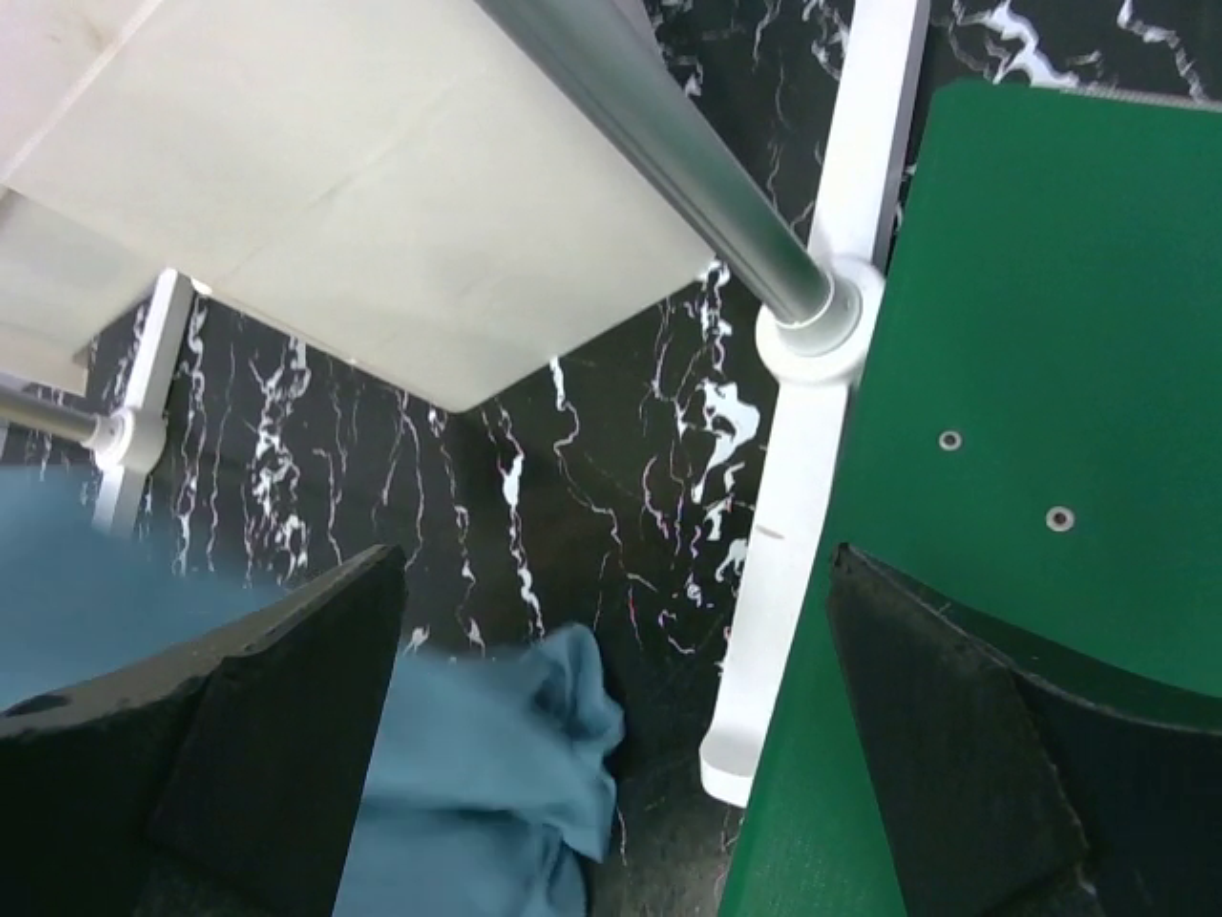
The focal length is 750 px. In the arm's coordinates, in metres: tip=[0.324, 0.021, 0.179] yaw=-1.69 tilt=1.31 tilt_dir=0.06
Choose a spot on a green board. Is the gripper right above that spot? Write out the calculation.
Green board: pixel (1051, 329)
Going straight down, the gripper lands at: (854, 657)
Error right in the picture ≈ 0.087 m
Error up in the picture ≈ 0.076 m
Picture right, in the arm's axes = (cos(yaw), sin(yaw)) = (cos(-1.69), sin(-1.69)) = (-0.119, -0.993)
Picture up, in the arm's axes = (-sin(yaw), cos(yaw)) = (0.993, -0.119)
Move = error right × picture right + error up × picture up = 0.087 × (-0.119, -0.993) + 0.076 × (0.993, -0.119) = (0.065, -0.095) m
Goal = tip + move = (0.324, 0.021) + (0.065, -0.095) = (0.389, -0.074) m
Length of the move = √(0.065² + (-0.095)²) = 0.115 m
Lined up (within 0.02 m)? 0.115 ≥ 0.02, so no
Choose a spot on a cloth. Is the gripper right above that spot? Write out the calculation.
Cloth: pixel (489, 788)
Going straight down, the gripper lands at: (854, 657)
Error right in the picture ≈ -0.142 m
Error up in the picture ≈ -0.045 m
Picture right, in the arm's axes = (cos(yaw), sin(yaw)) = (cos(-1.69), sin(-1.69)) = (-0.119, -0.993)
Picture up, in the arm's axes = (-sin(yaw), cos(yaw)) = (0.993, -0.119)
Move = error right × picture right + error up × picture up = -0.142 × (-0.119, -0.993) + (-0.045) × (0.993, -0.119) = (-0.028, 0.146) m
Goal = tip + move = (0.324, 0.021) + (-0.028, 0.146) = (0.296, 0.167) m
Length of the move = √((-0.028)² + 0.146²) = 0.149 m
Lined up (within 0.02 m)? 0.149 ≥ 0.02, so no
